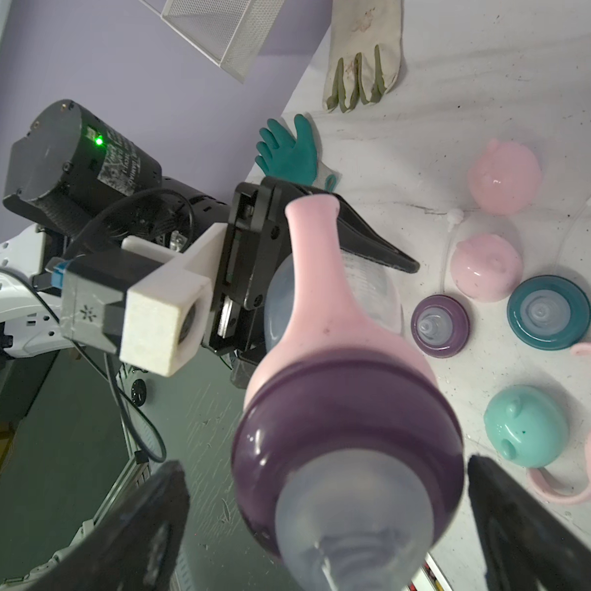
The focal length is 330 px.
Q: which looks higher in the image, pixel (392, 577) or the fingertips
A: The fingertips.
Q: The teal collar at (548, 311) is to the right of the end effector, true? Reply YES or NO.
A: YES.
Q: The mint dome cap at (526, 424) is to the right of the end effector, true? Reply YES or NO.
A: YES.
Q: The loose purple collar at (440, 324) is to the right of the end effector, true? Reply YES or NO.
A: YES.
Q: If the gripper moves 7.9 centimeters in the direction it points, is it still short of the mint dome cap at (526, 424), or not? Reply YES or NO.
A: YES.
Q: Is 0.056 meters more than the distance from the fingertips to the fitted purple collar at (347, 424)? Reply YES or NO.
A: YES.
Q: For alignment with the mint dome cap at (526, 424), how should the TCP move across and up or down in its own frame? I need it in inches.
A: right 6.9, down 5.5
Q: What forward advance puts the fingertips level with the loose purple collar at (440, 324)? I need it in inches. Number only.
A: 10.0
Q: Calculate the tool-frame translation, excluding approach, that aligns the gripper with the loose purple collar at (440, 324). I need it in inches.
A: right 5.1, down 4.4
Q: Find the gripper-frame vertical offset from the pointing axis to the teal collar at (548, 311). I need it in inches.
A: down 2.7
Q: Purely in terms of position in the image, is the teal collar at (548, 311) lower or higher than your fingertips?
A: Higher.
